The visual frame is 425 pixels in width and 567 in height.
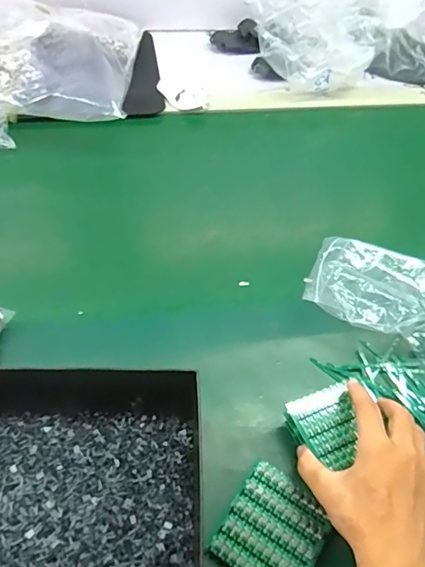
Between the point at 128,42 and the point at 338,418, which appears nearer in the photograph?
the point at 338,418

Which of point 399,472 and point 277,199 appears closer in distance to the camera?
point 399,472

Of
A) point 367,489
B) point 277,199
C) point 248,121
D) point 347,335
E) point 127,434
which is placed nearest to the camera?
point 367,489

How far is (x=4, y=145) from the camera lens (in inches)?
27.39

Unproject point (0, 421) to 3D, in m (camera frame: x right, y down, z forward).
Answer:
(-0.179, 0.117, 0.398)

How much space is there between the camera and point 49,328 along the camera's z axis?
509 millimetres

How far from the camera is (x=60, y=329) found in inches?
20.02

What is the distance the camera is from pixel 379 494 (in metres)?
0.343

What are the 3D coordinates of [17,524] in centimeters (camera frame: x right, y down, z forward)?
(-14.3, 17.7, 34.2)

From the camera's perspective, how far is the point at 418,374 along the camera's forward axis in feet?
1.650

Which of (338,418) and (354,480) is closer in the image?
(354,480)

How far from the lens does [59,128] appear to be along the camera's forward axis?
763 millimetres

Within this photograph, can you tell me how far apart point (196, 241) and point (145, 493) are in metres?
0.587

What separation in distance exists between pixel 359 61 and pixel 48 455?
2.527 feet

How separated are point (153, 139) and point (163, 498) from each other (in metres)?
0.573

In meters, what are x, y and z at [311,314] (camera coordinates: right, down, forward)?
(0.114, 0.036, 0.545)

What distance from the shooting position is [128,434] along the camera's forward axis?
0.403 meters

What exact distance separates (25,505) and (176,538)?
118mm

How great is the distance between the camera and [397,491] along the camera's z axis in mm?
346

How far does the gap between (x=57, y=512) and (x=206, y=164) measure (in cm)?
60.7

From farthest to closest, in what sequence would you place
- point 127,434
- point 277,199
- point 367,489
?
point 277,199 → point 127,434 → point 367,489

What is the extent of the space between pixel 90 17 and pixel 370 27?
0.484m

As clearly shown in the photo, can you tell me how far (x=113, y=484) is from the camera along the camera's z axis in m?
0.376
